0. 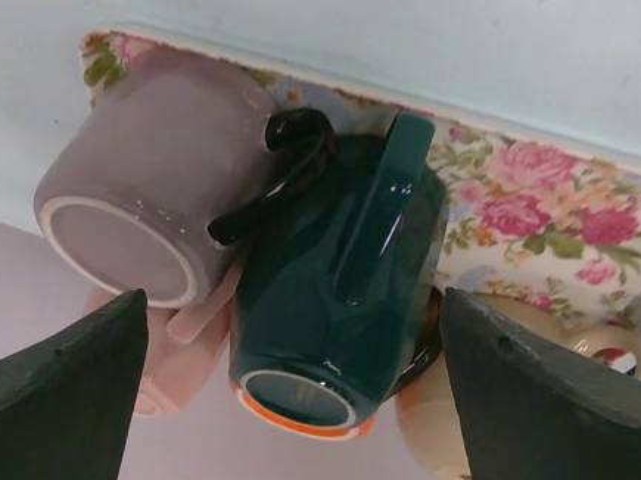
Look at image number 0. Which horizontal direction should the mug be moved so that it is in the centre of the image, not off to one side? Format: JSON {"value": "right"}
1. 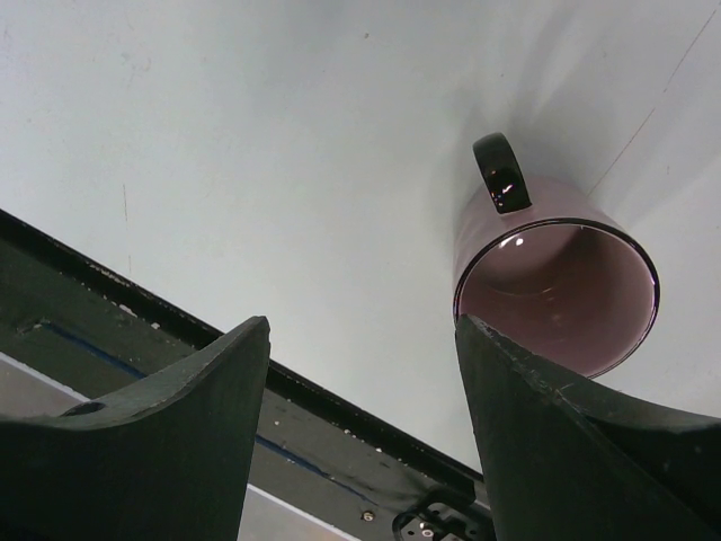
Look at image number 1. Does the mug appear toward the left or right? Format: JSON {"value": "right"}
